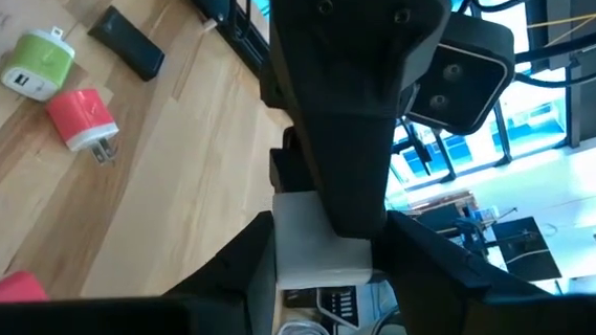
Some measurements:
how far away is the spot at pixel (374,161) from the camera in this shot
The spot at pixel (374,161) is at a depth of 8.9 cm.
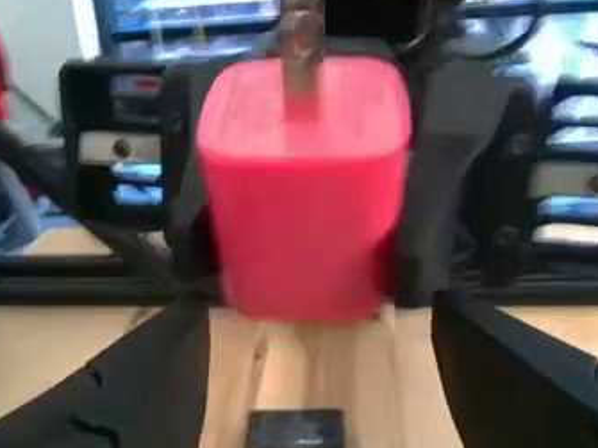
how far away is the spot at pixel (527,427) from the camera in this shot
The spot at pixel (527,427) is at a depth of 7.6 cm.
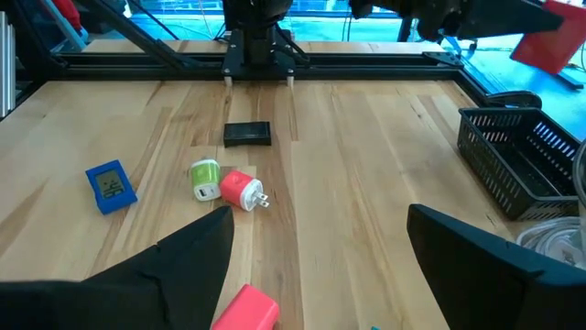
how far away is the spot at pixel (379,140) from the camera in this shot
The spot at pixel (379,140) is at a depth of 40.9 cm.
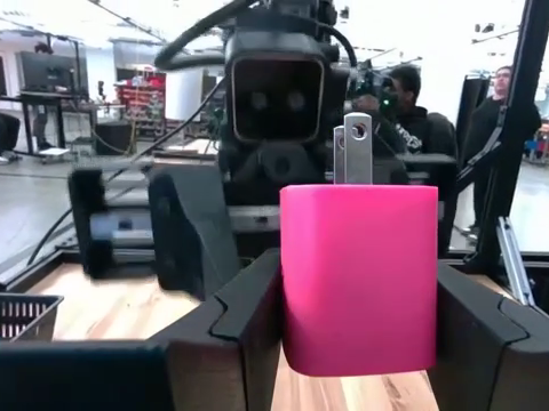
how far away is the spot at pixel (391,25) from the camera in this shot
The spot at pixel (391,25) is at a depth of 422.8 cm.
